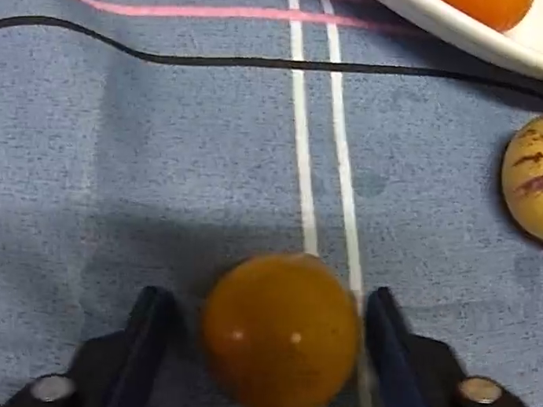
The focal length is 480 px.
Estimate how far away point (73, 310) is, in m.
0.116
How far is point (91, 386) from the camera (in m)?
0.078
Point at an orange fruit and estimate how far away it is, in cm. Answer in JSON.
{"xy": [279, 335], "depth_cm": 9.7}
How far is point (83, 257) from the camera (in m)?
0.122
